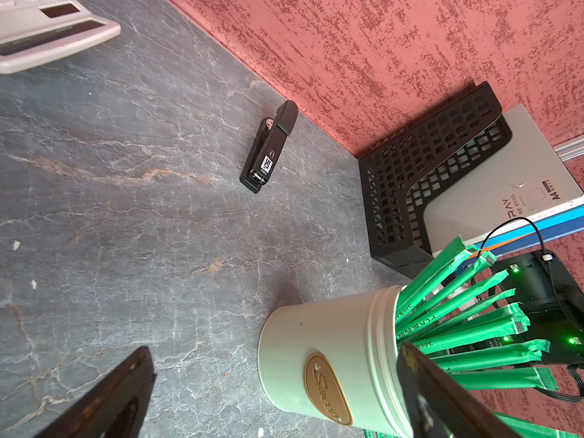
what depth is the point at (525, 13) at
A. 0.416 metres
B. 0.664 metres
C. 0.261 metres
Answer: A. 0.416 metres
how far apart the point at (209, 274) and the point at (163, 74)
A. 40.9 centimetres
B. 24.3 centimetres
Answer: B. 24.3 centimetres
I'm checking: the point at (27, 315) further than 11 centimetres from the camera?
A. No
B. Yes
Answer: B. Yes
